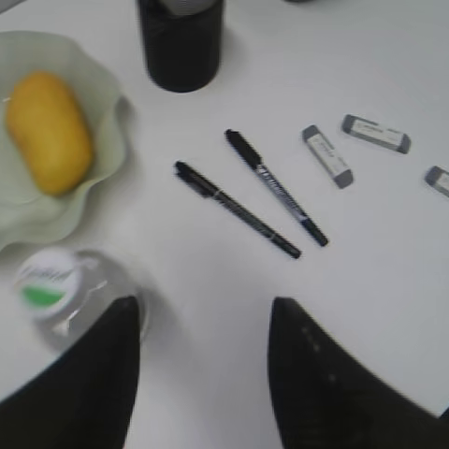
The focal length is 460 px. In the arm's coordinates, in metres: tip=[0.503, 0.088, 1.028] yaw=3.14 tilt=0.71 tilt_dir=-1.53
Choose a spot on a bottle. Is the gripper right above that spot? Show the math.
Bottle: at (65, 289)
Going straight down, the gripper lands at: (208, 362)
Error right in the image ≈ -0.066 m
Error up in the image ≈ 0.029 m
Image right, in the arm's axes = (cos(yaw), sin(yaw)) = (cos(3.14), sin(3.14)) = (-1.000, 0.002)
Image up, in the arm's axes = (-sin(yaw), cos(yaw)) = (-0.002, -1.000)
Move = error right · image right + error up · image up = -0.066 · (-1.000, 0.002) + 0.029 · (-0.002, -1.000) = (0.066, -0.029) m
New position = tip + move = (0.503, 0.088) + (0.066, -0.029) = (0.569, 0.059) m
Length of the move = √(0.066² + (-0.029)²) = 0.072 m
Lined up (within 0.02 m)? 0.072 ≥ 0.02, so no
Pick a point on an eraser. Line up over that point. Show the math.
Eraser: at (315, 139)
Going straight down, the gripper lands at: (208, 362)
Error right in the image ≈ 0.099 m
Error up in the image ≈ 0.194 m
Image right, in the arm's axes = (cos(yaw), sin(yaw)) = (cos(3.14), sin(3.14)) = (-1.000, 0.002)
Image up, in the arm's axes = (-sin(yaw), cos(yaw)) = (-0.002, -1.000)
Move = error right · image right + error up · image up = 0.099 · (-1.000, 0.002) + 0.194 · (-0.002, -1.000) = (-0.099, -0.194) m
New position = tip + move = (0.503, 0.088) + (-0.099, -0.194) = (0.404, -0.106) m
Length of the move = √((-0.099)² + (-0.194)²) = 0.218 m
Lined up to begin with (within 0.02 m)? 0.218 ≥ 0.02, so no
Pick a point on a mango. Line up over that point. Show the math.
Mango: at (47, 126)
Going straight down, the gripper lands at: (208, 362)
Error right in the image ≈ -0.133 m
Error up in the image ≈ 0.184 m
Image right, in the arm's axes = (cos(yaw), sin(yaw)) = (cos(3.14), sin(3.14)) = (-1.000, 0.002)
Image up, in the arm's axes = (-sin(yaw), cos(yaw)) = (-0.002, -1.000)
Move = error right · image right + error up · image up = -0.133 · (-1.000, 0.002) + 0.184 · (-0.002, -1.000) = (0.133, -0.184) m
New position = tip + move = (0.503, 0.088) + (0.133, -0.184) = (0.636, -0.096) m
Length of the move = √(0.133² + (-0.184)²) = 0.227 m
Lined up to begin with (within 0.02 m)? 0.227 ≥ 0.02, so no
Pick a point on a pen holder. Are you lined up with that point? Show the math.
Pen holder: at (181, 44)
Going straight down, the gripper lands at: (208, 362)
Error right in the image ≈ -0.021 m
Error up in the image ≈ 0.259 m
Image right, in the arm's axes = (cos(yaw), sin(yaw)) = (cos(3.14), sin(3.14)) = (-1.000, 0.002)
Image up, in the arm's axes = (-sin(yaw), cos(yaw)) = (-0.002, -1.000)
Move = error right · image right + error up · image up = -0.021 · (-1.000, 0.002) + 0.259 · (-0.002, -1.000) = (0.020, -0.259) m
New position = tip + move = (0.503, 0.088) + (0.020, -0.259) = (0.523, -0.171) m
Length of the move = √(0.020² + (-0.259)²) = 0.260 m
Lined up (within 0.02 m)? 0.260 ≥ 0.02, so no
